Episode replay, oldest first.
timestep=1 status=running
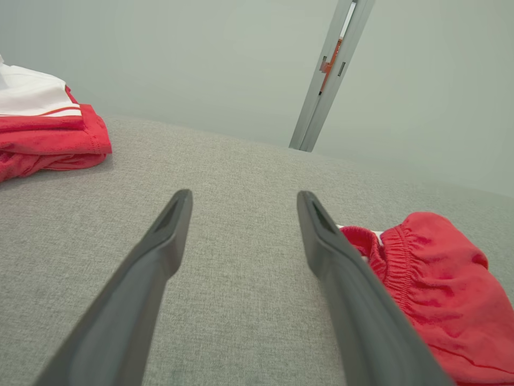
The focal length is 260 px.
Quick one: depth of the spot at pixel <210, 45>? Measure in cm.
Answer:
62.3
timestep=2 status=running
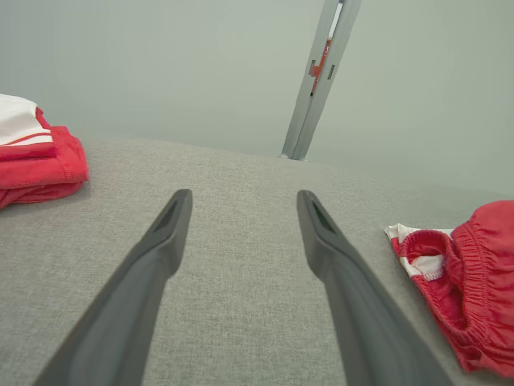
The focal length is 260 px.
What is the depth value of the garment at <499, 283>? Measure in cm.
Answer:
22.0
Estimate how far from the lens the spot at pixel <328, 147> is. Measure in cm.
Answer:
76.9
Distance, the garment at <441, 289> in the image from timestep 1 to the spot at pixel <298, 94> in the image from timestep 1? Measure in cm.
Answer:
60.1
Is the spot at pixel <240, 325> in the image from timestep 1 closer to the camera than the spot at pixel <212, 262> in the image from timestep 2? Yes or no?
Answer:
yes
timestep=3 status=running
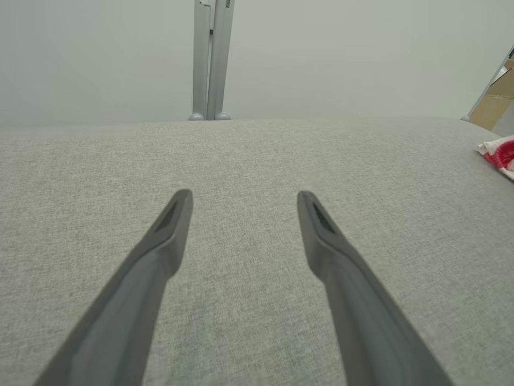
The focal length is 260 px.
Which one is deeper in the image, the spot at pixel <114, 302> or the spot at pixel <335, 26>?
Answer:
spot at pixel <335, 26>
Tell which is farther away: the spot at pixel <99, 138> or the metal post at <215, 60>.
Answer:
metal post at <215, 60>
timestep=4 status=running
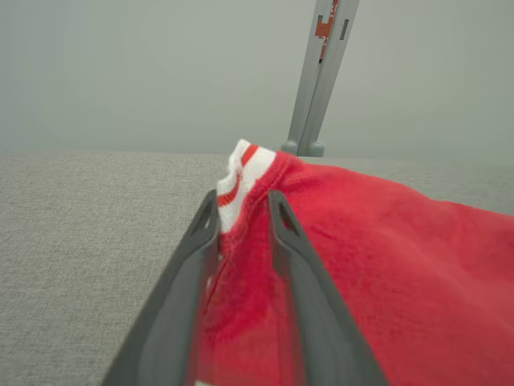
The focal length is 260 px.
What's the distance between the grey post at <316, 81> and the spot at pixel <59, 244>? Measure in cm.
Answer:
53.4
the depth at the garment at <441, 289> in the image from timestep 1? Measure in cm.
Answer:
20.4
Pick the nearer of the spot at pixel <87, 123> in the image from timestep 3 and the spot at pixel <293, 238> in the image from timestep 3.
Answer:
spot at pixel <293, 238> in the image from timestep 3
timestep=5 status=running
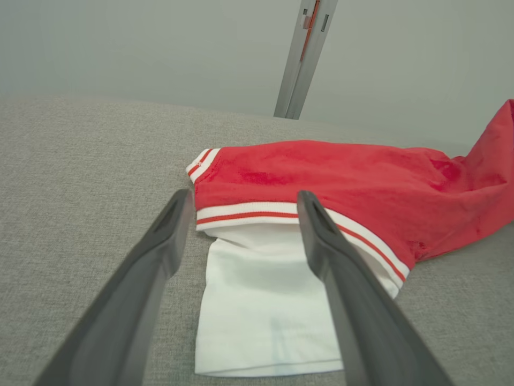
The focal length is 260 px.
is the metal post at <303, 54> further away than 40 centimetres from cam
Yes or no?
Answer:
yes
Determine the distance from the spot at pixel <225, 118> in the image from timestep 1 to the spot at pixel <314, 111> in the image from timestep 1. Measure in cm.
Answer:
24.7
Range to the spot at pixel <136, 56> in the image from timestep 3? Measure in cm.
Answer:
49.0
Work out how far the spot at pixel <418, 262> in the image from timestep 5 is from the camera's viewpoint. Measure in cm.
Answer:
21.7
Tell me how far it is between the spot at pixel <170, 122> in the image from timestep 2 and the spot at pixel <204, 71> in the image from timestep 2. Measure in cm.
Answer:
16.4
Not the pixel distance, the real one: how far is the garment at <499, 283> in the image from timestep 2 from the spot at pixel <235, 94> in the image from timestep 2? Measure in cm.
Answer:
60.6
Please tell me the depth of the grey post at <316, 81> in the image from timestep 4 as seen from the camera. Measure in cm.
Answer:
55.1
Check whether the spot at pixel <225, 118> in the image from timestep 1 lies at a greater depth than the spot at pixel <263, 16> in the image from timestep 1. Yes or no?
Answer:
yes
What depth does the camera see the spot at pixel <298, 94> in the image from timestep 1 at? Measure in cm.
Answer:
70.1
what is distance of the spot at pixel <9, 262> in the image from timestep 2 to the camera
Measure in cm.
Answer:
18.8
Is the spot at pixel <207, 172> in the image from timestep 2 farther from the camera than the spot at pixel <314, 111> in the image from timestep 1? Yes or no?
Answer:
no
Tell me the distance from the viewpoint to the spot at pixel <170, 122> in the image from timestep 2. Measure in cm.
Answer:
69.0
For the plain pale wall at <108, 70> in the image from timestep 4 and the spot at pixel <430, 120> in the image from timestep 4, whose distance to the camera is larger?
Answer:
spot at pixel <430, 120> in the image from timestep 4
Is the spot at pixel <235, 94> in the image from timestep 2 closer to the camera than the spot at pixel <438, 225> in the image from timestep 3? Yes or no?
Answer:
no
